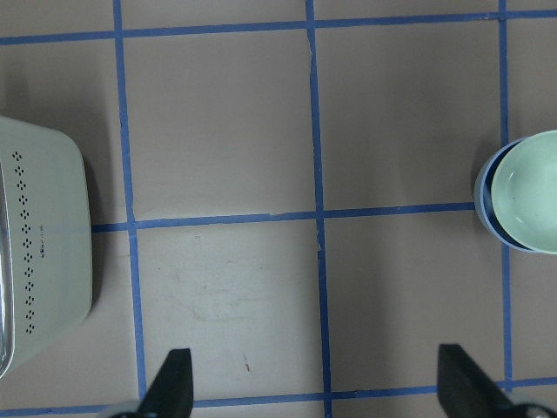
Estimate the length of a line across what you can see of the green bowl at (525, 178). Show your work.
Physical size ≈ 12.2 cm
Edges: (524, 140), (524, 245)
Size in the image = 245 − 140 = 105 px
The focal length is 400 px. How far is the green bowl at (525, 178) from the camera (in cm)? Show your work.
Depth = focal length × physical size / size in the image = 400 × 12.2 / 105 = 46.5 cm
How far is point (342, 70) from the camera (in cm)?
50.3
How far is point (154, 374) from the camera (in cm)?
52.1
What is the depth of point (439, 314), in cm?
52.3
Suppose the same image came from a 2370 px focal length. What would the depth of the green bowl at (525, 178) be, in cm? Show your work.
Depth = focal length × physical size / size in the image = 2370 × 12.2 / 105 = 275.4 cm
